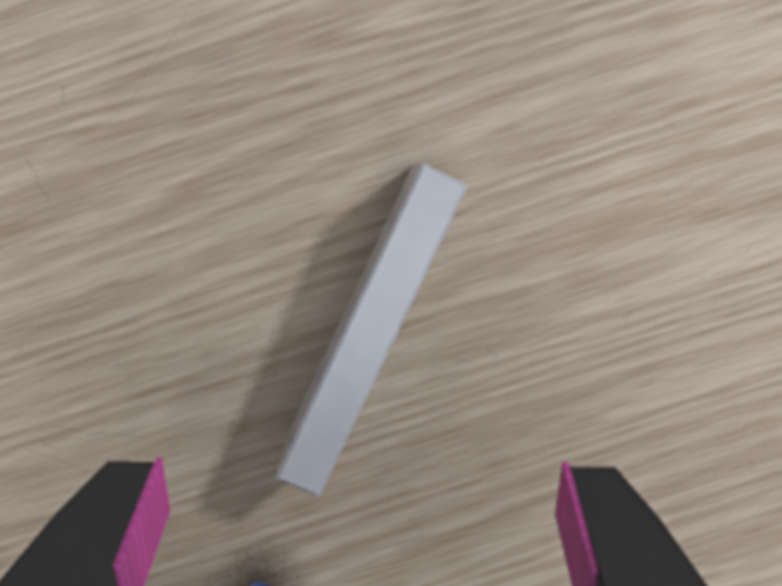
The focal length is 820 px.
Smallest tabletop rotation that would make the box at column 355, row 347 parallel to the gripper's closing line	66 degrees
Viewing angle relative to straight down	9 degrees
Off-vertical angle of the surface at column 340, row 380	90 degrees
